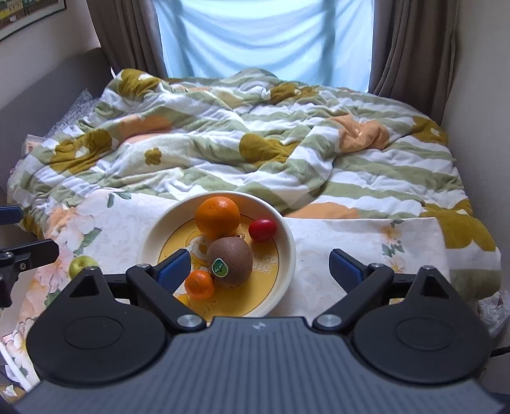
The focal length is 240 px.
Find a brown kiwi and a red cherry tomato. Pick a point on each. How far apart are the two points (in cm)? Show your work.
Brown kiwi: pixel (230, 258), depth ≈ 25.4 cm
Red cherry tomato: pixel (262, 230), depth ≈ 29.5 cm
Gap across the image ≈ 4.4 cm
Depth gap = 29.5 − 25.4 = 4.1 cm
Straight-line distance = √(gap across the image² + depth gap²) = √(4.4² + 4.1²) = 6.0 cm
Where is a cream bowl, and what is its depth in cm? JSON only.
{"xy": [288, 242], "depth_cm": 27.6}
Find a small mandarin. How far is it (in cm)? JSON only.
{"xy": [200, 284], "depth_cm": 24.7}
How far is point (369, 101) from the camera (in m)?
0.967
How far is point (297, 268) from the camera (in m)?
0.287
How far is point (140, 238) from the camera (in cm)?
33.3
